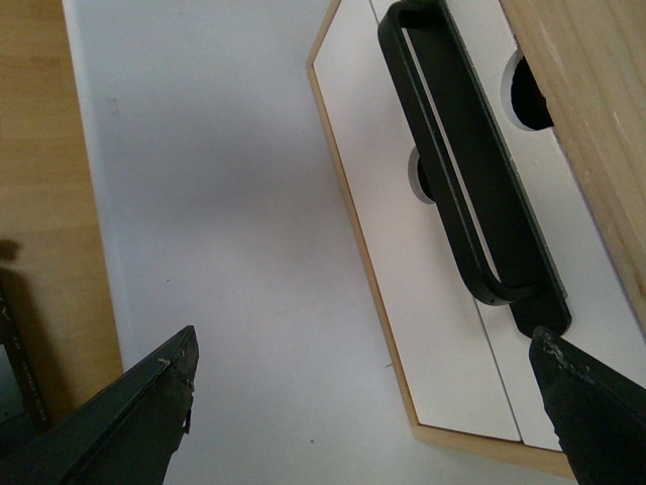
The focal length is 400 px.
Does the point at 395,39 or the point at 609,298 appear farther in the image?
the point at 395,39

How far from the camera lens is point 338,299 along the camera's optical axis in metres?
0.331

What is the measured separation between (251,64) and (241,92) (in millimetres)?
35

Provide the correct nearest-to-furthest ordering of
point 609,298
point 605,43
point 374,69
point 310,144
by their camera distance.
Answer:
point 609,298 < point 605,43 < point 374,69 < point 310,144

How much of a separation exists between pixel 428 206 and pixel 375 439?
0.597 feet

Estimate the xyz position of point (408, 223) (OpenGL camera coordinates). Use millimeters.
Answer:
(59, 16, -278)

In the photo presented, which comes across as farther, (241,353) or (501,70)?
(241,353)

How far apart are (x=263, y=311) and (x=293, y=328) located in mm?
26

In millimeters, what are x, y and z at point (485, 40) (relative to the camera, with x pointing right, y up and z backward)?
(79, 101, -196)

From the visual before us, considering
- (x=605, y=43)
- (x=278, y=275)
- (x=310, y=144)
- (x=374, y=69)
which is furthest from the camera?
(x=310, y=144)

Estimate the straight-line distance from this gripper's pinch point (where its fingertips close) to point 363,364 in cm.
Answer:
23.3

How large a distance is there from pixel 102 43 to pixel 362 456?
38.9cm

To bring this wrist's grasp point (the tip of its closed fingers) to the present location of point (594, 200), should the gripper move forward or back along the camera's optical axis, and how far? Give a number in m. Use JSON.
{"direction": "forward", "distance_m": 0.058}

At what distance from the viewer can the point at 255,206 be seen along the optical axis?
1.087 feet

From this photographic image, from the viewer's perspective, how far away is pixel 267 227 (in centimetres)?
32.9

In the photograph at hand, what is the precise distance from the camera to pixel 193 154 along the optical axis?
12.86 inches

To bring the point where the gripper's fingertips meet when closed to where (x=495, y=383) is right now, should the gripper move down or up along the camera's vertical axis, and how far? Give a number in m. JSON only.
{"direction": "down", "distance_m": 0.053}

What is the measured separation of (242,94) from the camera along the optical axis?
0.359 meters

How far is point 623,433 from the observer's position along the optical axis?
7.3 centimetres

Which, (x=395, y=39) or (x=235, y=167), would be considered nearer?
(x=395, y=39)

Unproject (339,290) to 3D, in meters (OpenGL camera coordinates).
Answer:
(0.013, -0.036, -0.333)

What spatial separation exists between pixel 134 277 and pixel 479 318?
23.0 centimetres

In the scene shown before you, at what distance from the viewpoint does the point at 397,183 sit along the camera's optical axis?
28.3 cm

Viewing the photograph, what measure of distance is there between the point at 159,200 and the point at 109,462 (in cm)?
26.6

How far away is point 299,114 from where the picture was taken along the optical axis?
1.224 feet

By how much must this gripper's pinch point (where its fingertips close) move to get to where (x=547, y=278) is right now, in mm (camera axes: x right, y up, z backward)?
(92, 9, -78)

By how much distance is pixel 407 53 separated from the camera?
0.204 m
